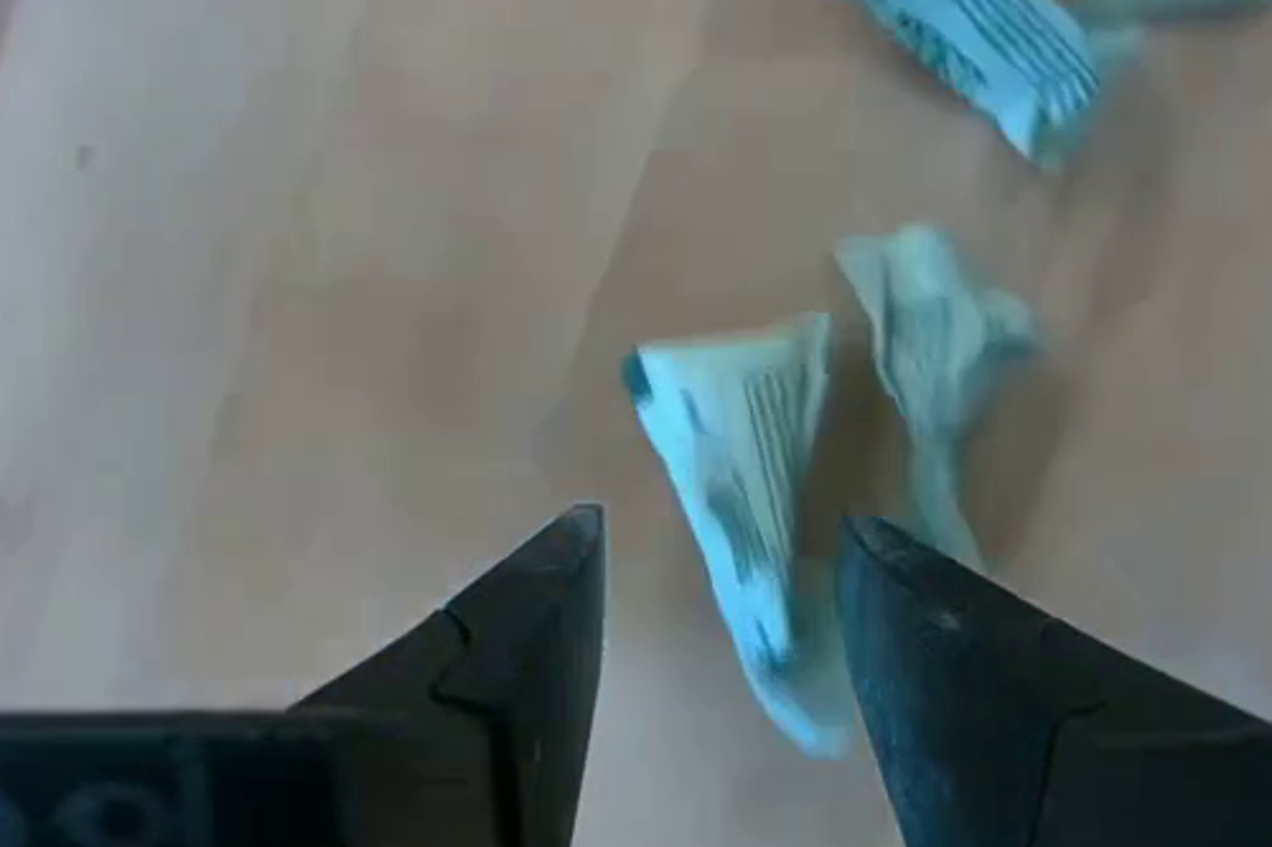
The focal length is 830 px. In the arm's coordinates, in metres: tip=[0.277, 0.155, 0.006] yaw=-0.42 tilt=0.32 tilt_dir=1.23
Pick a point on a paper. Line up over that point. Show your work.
Paper: pixel (952, 329)
Where the gripper would land: (732, 555)
Gap right in the image: about 0.027 m
Gap up in the image: about 0.030 m
Image right, in the arm's axes = (cos(yaw), sin(yaw)) = (cos(-0.42), sin(-0.42)) = (0.913, -0.408)
Image up, in the arm's axes = (-sin(yaw), cos(yaw)) = (0.408, 0.913)
Move = gap right * image right + gap up * image up = 0.027 * (0.913, -0.408) + 0.030 * (0.408, 0.913) = (0.037, 0.016) m
New position = tip + move = (0.277, 0.155) + (0.037, 0.016) = (0.314, 0.171) m
Length of the move = sqrt(0.037^2 + 0.016^2) = 0.040 m
Lined up before the move (within 0.02 m)? 0.040 >= 0.02, so no
